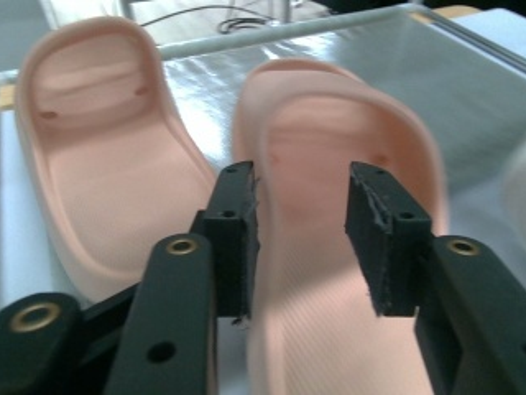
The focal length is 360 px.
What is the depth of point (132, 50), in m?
0.253
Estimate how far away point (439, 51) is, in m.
0.379
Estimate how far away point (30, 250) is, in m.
0.194
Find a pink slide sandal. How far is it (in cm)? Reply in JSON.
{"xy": [124, 173], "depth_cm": 19.0}
